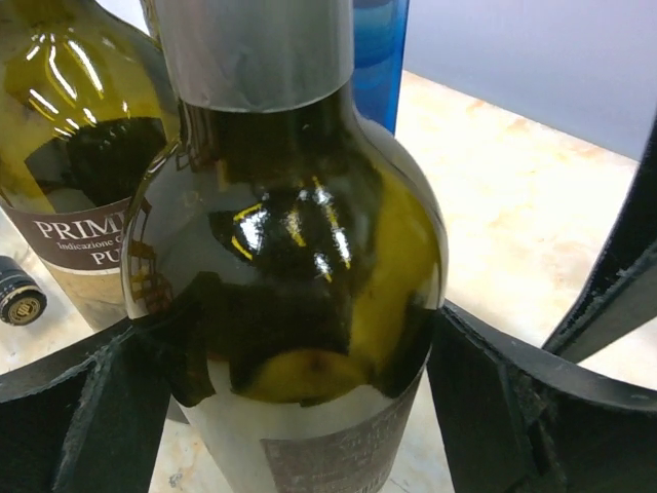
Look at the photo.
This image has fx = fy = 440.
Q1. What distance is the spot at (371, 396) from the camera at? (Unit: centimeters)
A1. 10.1

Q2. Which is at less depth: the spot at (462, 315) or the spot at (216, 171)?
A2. spot at (216, 171)

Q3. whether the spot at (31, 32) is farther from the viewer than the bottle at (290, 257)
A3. yes

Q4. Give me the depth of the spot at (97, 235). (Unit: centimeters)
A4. 13.6

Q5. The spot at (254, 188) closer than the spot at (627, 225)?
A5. yes

